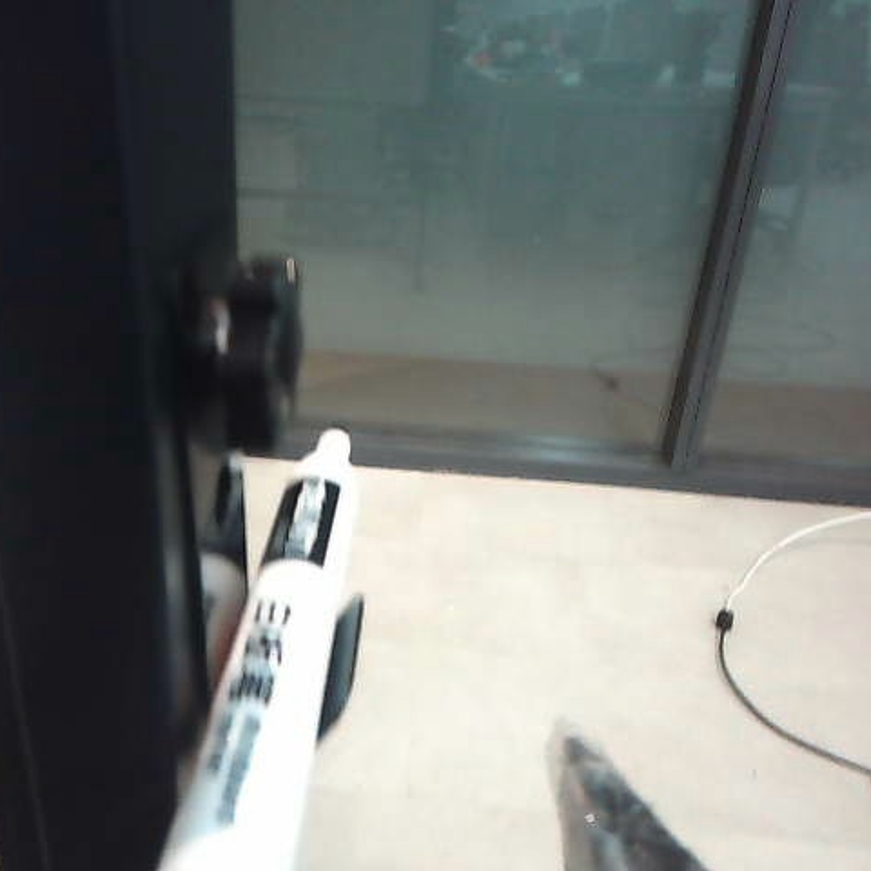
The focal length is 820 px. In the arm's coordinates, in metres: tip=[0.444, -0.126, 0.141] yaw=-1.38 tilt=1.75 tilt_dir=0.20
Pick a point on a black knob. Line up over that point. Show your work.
Black knob: pixel (247, 347)
Going straight down, the gripper lands at: (255, 776)
Error right in the image ≈ -0.002 m
Error up in the image ≈ 0.010 m
Image right, in the arm's axes = (cos(yaw), sin(yaw)) = (cos(-1.38), sin(-1.38)) = (0.190, -0.982)
Image up, in the arm's axes = (-sin(yaw), cos(yaw)) = (0.982, 0.190)
Move = error right × image right + error up × image up = -0.002 × (0.190, -0.982) + 0.010 × (0.982, 0.190) = (0.009, 0.004) m
Target = tip + move = (0.444, -0.126) + (0.009, 0.004) = (0.453, -0.122) m
Length of the move = √(0.009² + 0.004²) = 0.010 m
Lined up already (within 0.02 m)? 0.010 < 0.02, so yes
